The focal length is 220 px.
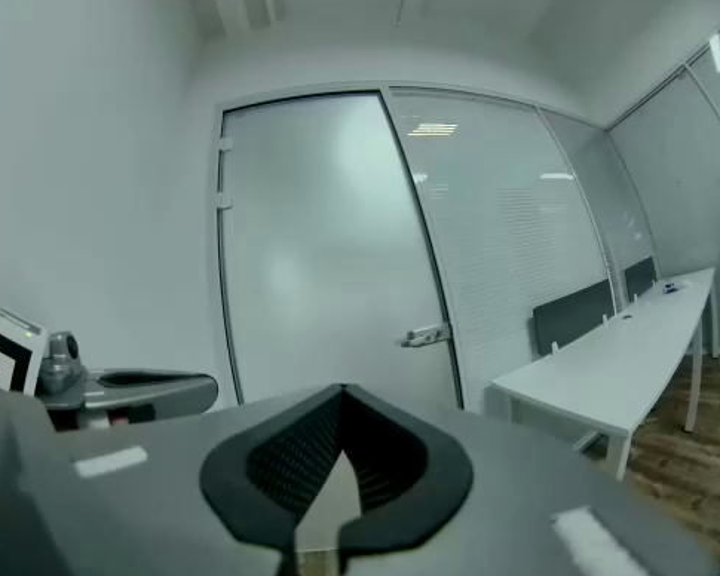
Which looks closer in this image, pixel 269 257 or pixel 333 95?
pixel 269 257

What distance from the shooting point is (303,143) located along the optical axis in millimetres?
905

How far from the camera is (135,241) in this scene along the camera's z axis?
710mm

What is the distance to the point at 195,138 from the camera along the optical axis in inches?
32.02

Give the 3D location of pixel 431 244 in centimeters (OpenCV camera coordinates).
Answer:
(29.4, -17.8, 89.4)

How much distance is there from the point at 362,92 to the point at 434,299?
1.152 metres

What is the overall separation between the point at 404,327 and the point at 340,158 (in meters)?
0.783

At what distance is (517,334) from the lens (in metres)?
0.902

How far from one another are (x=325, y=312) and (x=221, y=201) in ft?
2.160

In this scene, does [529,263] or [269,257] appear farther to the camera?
[529,263]

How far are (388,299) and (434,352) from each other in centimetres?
28.4

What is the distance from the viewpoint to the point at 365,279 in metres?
0.863

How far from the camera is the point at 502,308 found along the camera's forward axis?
2.980 feet

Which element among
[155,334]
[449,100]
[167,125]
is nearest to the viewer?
[155,334]

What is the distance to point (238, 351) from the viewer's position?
0.767 m

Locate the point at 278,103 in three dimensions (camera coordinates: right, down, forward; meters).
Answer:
(-0.418, -0.975, 0.921)

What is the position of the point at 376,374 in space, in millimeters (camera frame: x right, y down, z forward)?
(64, 329, 822)

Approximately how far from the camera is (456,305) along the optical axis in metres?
0.866

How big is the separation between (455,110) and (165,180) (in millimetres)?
1577

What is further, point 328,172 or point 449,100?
point 449,100

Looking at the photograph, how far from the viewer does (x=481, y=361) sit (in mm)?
867

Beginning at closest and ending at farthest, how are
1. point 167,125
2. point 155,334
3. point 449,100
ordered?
point 155,334, point 167,125, point 449,100

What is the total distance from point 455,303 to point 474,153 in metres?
0.799
